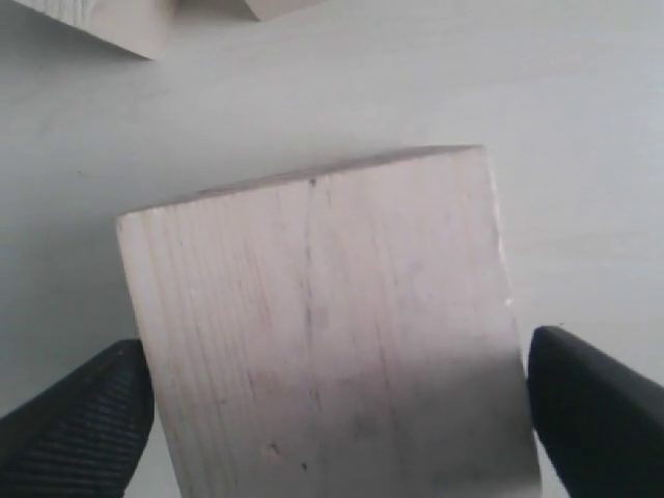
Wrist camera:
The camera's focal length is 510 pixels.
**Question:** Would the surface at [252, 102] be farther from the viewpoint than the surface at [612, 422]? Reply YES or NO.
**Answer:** YES

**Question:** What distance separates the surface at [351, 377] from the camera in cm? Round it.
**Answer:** 11 cm

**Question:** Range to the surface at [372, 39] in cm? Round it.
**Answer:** 18 cm

